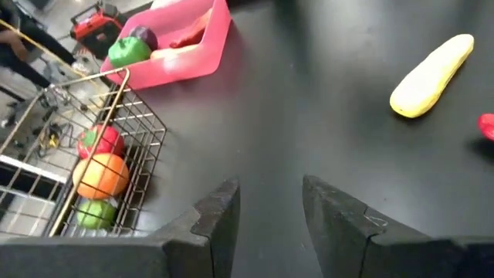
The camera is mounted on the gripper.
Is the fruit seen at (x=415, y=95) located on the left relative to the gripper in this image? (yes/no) no
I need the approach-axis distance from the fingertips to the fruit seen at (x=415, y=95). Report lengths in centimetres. The fruit seen at (x=415, y=95): 16.6 cm.
